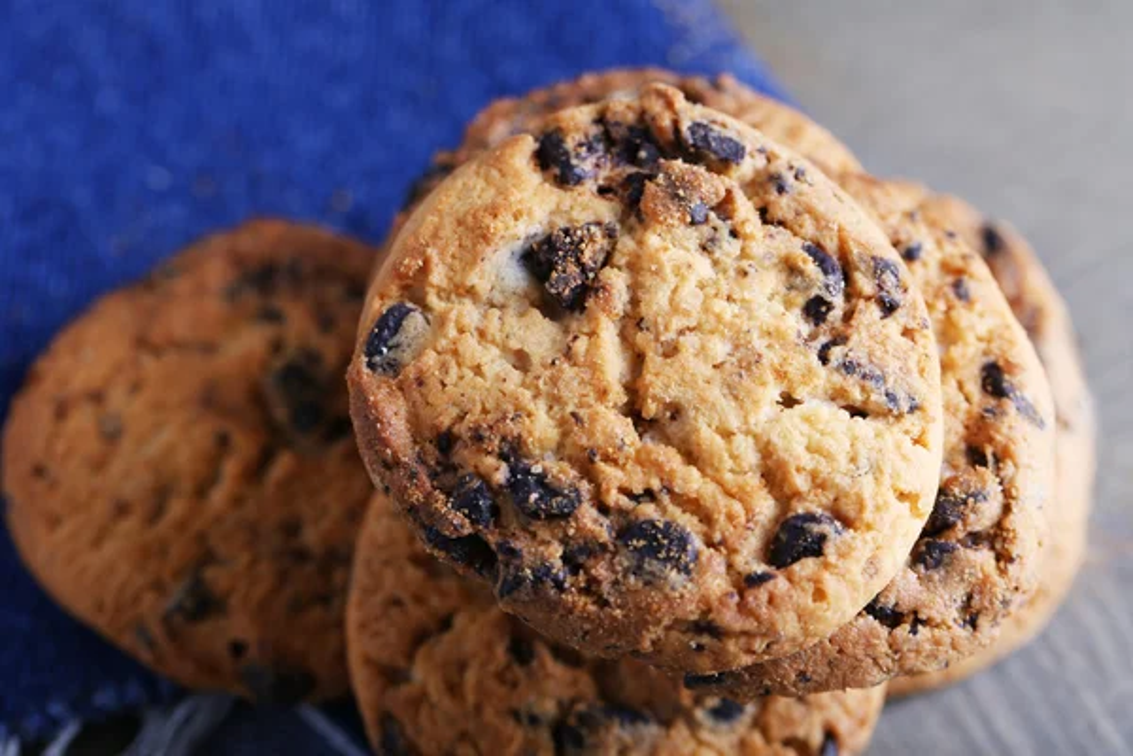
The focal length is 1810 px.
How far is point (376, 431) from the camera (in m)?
0.182
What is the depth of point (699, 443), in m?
0.180
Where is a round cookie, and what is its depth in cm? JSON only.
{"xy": [654, 386], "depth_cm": 18.2}
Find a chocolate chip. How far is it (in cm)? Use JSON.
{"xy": [571, 261], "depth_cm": 18.6}
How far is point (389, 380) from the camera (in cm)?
18.4
